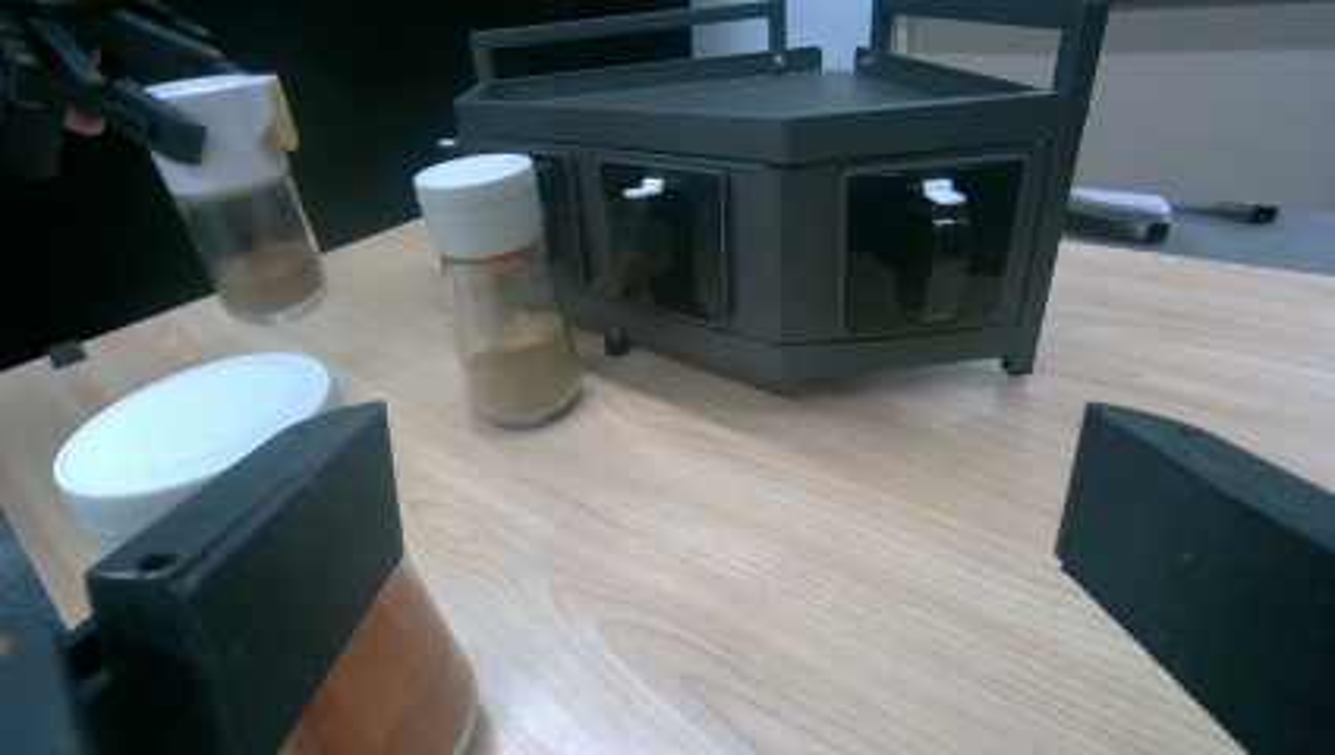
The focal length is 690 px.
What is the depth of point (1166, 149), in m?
1.375
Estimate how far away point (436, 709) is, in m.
0.202
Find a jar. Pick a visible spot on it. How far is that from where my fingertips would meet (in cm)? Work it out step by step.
Where the fingertips would meet: at (719, 430), depth ≈ 11.2 cm
Jar: at (480, 190), depth ≈ 32.0 cm
Ahead = object depth - fingertip depth = 32.0 - 11.2 = 20.8 cm
Right of the fingertips ≈ -9.5 cm
Down from the fingertips ≈ -9.7 cm
Straight-line distance = √(ahead² + right² + down²) = √(20.8² + (-9.5)² + (-9.7)²) = 24.8 cm
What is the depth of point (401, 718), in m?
0.189
